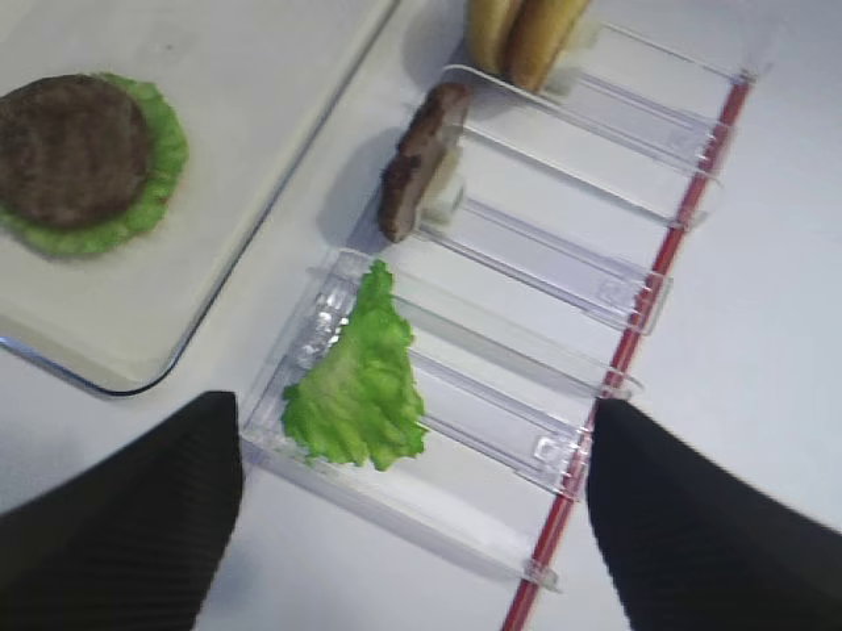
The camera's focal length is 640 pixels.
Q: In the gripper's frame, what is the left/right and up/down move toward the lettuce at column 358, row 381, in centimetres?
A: 3.0cm left, then 8.1cm down
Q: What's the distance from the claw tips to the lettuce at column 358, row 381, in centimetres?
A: approx 18.3cm
